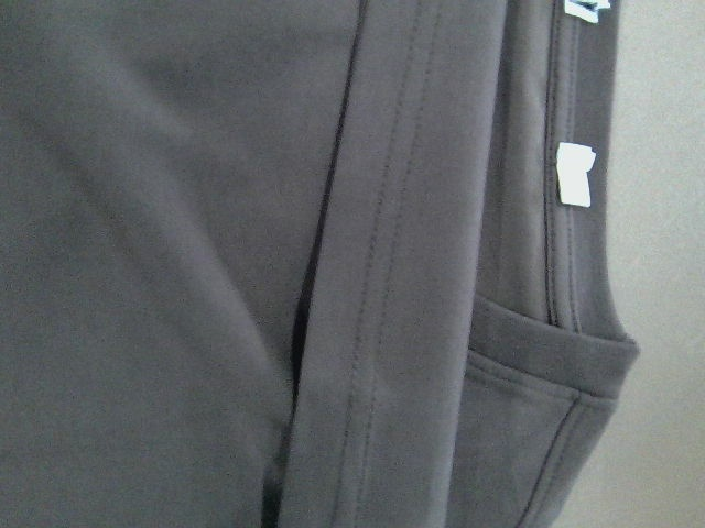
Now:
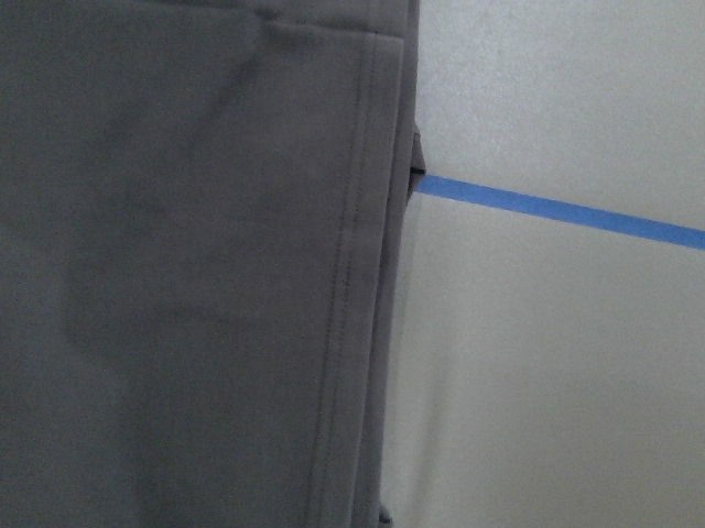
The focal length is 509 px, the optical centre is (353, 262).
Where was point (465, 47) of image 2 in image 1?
out of view
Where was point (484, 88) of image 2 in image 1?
out of view
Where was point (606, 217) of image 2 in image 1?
out of view
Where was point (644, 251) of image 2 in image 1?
out of view
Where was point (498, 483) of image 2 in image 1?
out of view
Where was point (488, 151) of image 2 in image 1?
out of view
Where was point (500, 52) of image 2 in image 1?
out of view
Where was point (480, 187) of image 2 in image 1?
out of view
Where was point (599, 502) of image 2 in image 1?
out of view
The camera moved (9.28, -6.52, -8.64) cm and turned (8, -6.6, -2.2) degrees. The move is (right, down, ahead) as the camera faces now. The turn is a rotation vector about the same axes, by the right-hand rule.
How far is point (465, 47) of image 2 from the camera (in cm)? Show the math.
Same point in image 1: out of view, so can't triangulate
Depth ≈ 26.7 cm
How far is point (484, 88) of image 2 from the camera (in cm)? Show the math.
Same point in image 1: out of view, so can't triangulate
Depth ≈ 26.5 cm
